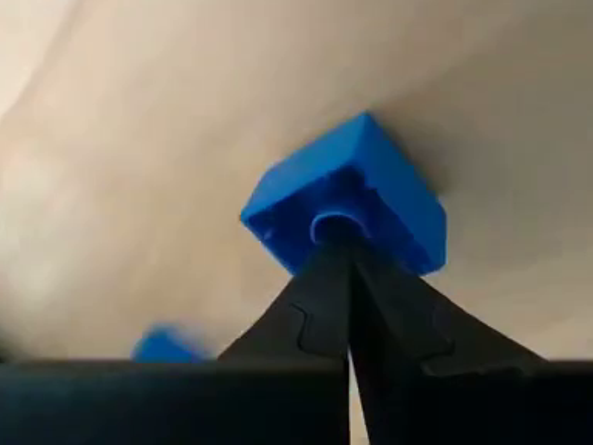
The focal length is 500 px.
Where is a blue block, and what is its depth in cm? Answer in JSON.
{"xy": [346, 186], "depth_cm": 10.0}
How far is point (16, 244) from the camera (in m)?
0.173
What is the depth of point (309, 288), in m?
0.078
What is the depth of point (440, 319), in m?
0.068
